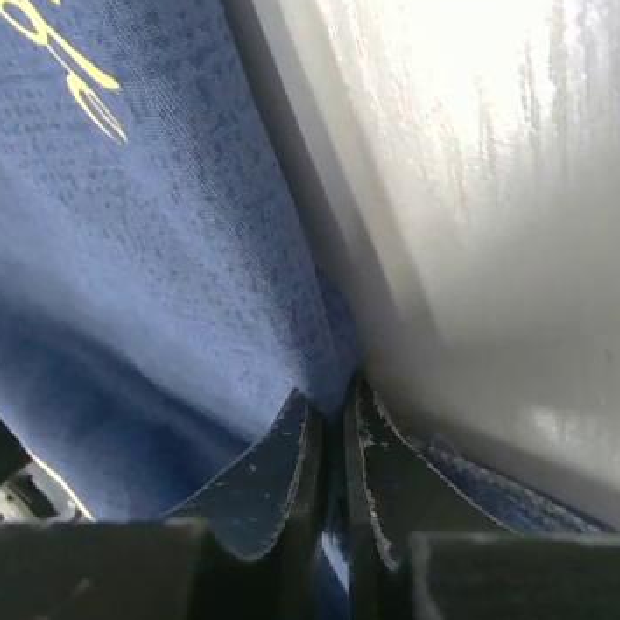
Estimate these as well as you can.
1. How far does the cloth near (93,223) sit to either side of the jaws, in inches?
left: 2.4 in
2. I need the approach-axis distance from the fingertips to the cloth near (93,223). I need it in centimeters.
~4.3 cm
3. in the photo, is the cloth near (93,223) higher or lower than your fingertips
higher
